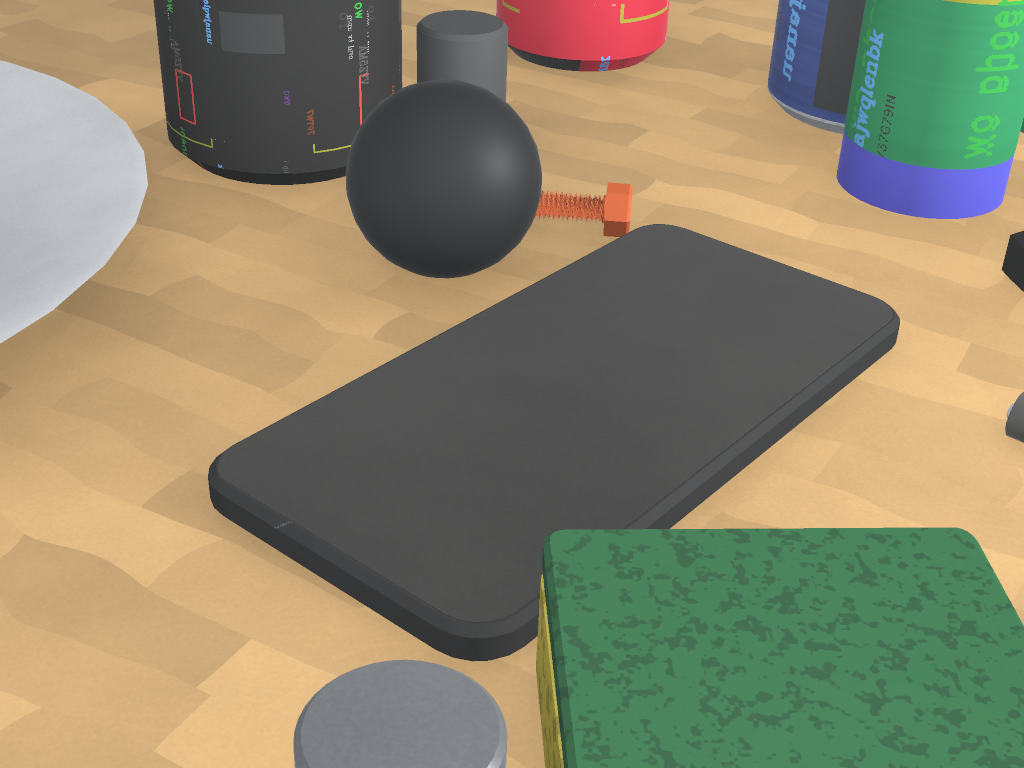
Which is further off, point [695, 297] or point [668, 489]? Point [695, 297] sits farther back.
How far does the camera sit from the ball @ [443, 178] (cm)? A rough figure will do. Somewhere near 31cm.
At what distance from the camera does the phone @ [548, 429] appear (cm)? A rough figure will do. I'd estimate 27cm.
which of point [424, 717] and point [334, 625] does the camera see from farther away Point [334, 625], I'd say.
